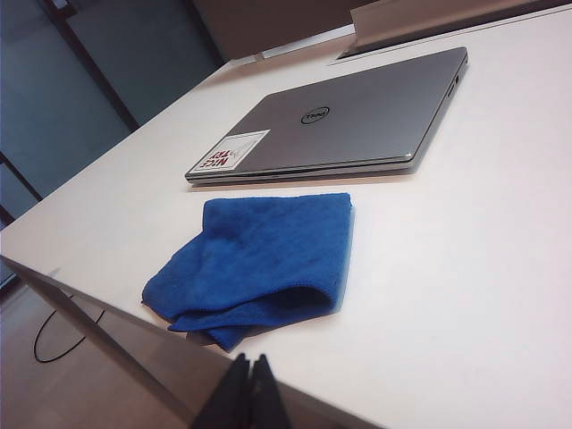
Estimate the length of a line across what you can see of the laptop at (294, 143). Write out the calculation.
Physical span ≈ 33.5 cm
Edge pixels: (189, 169), (447, 106)
Apparent span = √((447 - 189)² + (169 - 106)²) = 266 px
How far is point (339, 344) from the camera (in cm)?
25.7
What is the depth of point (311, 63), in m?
0.81
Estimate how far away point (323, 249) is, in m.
0.31
